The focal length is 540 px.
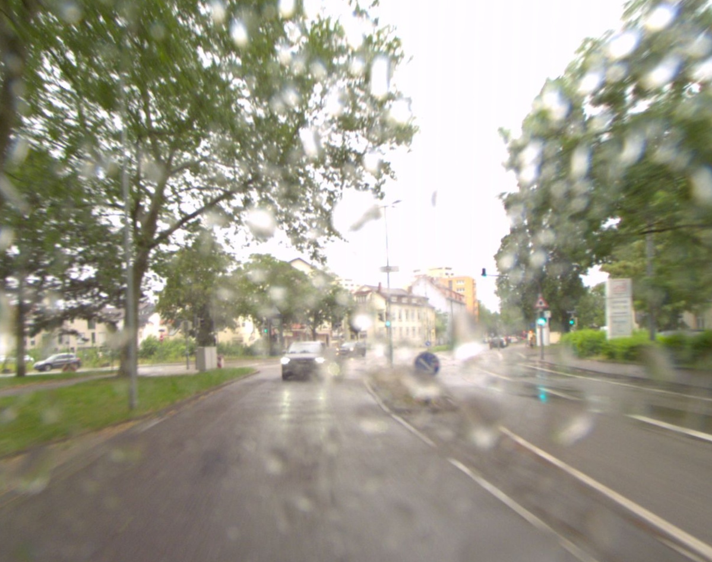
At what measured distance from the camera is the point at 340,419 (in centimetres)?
1171

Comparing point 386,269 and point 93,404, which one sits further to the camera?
point 386,269

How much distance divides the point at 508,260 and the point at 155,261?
60.2 meters

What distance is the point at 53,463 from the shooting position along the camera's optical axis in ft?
23.3

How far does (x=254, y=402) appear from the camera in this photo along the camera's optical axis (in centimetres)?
1443

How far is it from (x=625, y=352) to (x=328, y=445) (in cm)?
2231

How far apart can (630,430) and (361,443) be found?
5.06 meters

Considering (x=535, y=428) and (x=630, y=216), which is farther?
(x=630, y=216)

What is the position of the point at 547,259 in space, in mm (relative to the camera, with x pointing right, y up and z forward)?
(22587, 2270, 70702)

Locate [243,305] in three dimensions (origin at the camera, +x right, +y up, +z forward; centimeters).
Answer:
(-1287, -281, 5895)

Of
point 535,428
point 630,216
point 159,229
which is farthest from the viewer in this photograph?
point 159,229

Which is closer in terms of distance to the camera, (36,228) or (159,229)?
(36,228)

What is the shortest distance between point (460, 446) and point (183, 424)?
5.65 meters

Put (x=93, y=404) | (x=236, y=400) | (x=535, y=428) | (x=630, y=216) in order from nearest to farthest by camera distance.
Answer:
(x=535, y=428) → (x=93, y=404) → (x=236, y=400) → (x=630, y=216)

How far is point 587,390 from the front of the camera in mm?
17409

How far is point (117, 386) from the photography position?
1727cm

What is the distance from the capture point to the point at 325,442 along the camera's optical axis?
8857mm

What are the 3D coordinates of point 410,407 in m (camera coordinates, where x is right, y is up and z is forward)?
(1.15, -2.90, 12.38)

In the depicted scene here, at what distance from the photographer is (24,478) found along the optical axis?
628 cm

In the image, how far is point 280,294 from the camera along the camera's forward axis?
200 ft

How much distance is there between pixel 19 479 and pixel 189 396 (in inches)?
326

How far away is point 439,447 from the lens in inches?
339

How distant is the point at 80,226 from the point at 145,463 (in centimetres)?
1619
